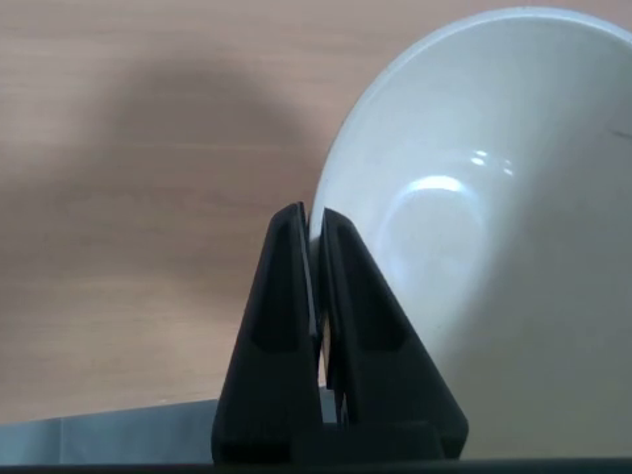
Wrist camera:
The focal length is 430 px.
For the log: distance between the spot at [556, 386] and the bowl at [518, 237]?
Roughly 6.3 centimetres.
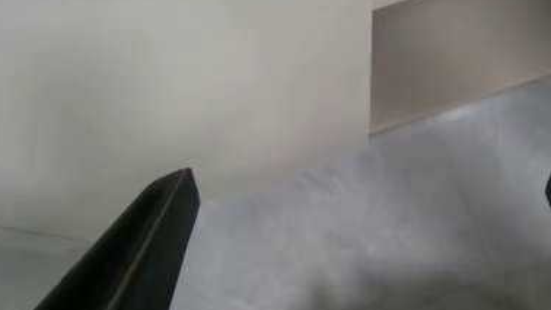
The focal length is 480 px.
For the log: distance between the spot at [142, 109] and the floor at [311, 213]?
Roughly 41.3 centimetres.
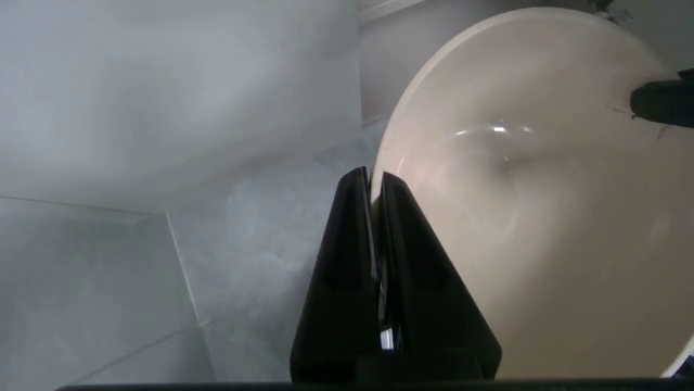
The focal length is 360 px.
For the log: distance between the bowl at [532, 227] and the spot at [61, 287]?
Roughly 51.4 centimetres.
